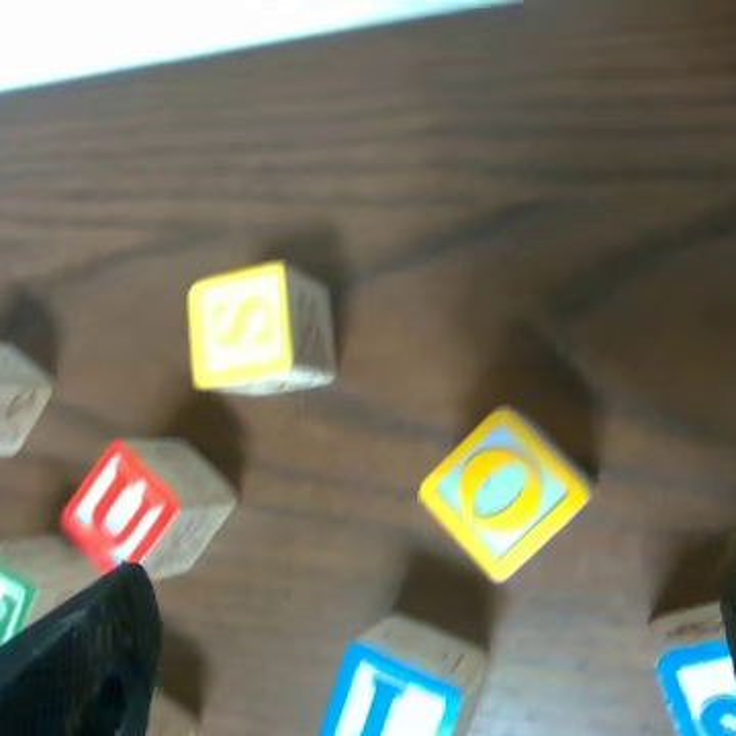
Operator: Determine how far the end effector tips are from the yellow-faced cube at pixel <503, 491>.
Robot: 62 millimeters
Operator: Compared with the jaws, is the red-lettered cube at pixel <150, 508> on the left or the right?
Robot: left
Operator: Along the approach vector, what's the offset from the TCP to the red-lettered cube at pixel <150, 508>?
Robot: 76 millimeters
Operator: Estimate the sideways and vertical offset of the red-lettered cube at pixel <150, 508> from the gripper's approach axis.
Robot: left by 74 millimeters, down by 40 millimeters
